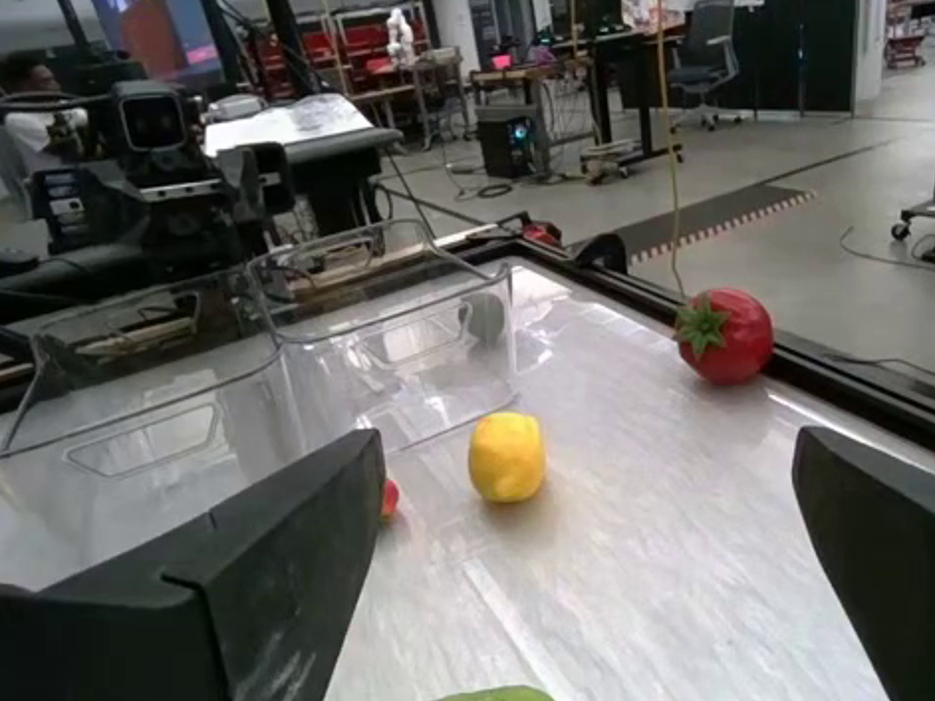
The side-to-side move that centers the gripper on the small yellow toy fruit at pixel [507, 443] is 24 mm left.
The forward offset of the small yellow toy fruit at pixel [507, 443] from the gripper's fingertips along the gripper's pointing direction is 238 mm.
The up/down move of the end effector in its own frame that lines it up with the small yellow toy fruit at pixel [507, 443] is 131 mm down.
